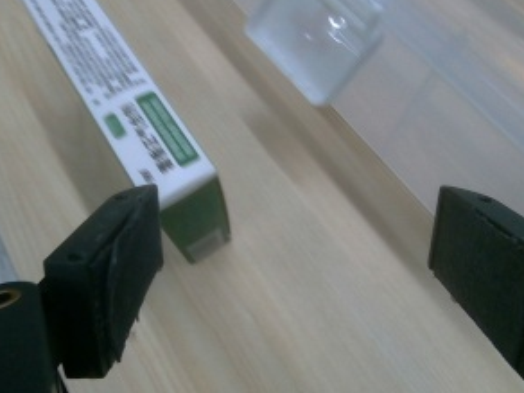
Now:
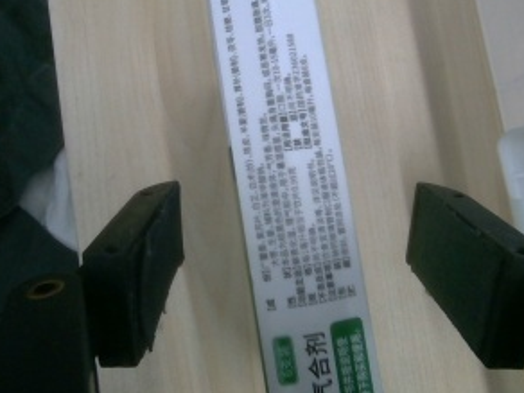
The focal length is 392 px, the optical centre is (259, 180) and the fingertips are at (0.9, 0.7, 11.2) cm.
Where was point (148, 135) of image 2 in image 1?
[38, 149]
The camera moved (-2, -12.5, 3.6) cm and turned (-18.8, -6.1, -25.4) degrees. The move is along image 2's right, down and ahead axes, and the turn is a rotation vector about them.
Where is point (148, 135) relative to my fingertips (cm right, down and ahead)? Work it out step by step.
Match in image 1: (38, 149)
Lens distortion: small
With the camera's turn undone = (38, 149) rotated by (18.8, 6.1, 25.4) degrees = (132, -73)
Parallax in y = -73 - 135 = -208 px
Pixels from centre = -73 - 180 = -253 px
Depth = (focal length × move down - pixels from centre × move ahead) / parallax = (392 × (-12.5) - (-253) × 3.6) / (-208) = (-4900 - (-910.8)) / (-208) = -3989.2 / (-208) = 19.2 cm
Right of the camera = (x - centre x) × depth / focal length = (148 - 259) × 19.2 / 392 = -5.4 cm
Down from the camera = (y - centre y) × depth / focal length = (135 - 180) × 19.2 / 392 = -2.2 cm
From the fingertips = (right, down, depth) - fingertips = (-5.4, -2.2, 19.2) - (0.9, 0.7, 11.2) = (-6.3, -2.9, 8.0) cm
Between the fingers? no
